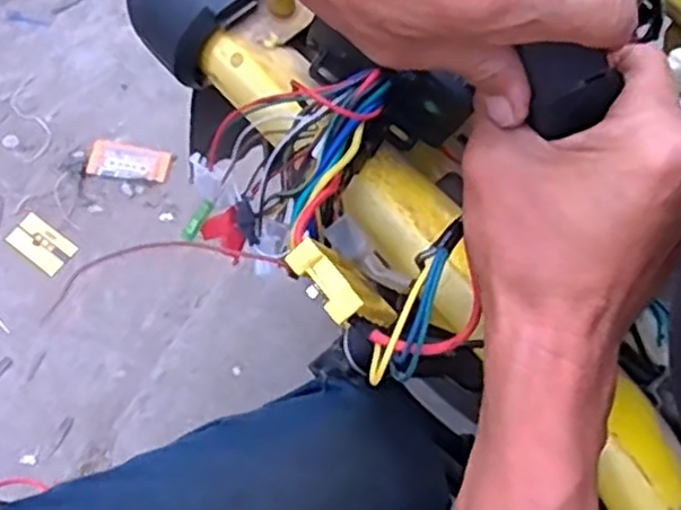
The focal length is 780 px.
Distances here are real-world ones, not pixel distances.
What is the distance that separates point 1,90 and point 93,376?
17.82 inches

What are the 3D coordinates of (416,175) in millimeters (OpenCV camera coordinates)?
(37, -39, 384)

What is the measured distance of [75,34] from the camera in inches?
43.98

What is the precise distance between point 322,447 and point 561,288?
0.243 m

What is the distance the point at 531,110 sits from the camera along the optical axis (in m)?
0.304

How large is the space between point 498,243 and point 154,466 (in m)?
0.306

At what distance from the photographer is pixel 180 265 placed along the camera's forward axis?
0.999 metres

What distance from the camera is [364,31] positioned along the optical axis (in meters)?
0.271

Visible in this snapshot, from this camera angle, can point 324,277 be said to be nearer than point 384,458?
Yes

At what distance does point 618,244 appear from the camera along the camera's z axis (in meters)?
0.290

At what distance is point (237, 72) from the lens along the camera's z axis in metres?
0.409

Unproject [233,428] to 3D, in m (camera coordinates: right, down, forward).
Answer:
(-0.074, 0.119, 0.530)

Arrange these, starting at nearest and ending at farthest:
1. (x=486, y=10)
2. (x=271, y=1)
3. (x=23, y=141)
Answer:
(x=486, y=10), (x=271, y=1), (x=23, y=141)

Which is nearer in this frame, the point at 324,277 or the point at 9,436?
the point at 324,277

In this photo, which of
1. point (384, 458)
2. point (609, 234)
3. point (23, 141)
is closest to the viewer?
point (609, 234)

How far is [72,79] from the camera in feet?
3.607

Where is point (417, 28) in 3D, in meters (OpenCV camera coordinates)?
(0.026, -0.075, 0.261)

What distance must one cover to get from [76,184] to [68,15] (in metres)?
0.276

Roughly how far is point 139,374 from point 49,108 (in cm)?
41.8

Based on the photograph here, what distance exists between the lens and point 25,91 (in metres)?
1.091

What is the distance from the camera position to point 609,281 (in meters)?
0.294

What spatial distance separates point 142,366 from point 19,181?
0.320 m

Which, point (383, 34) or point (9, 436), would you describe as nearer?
point (383, 34)
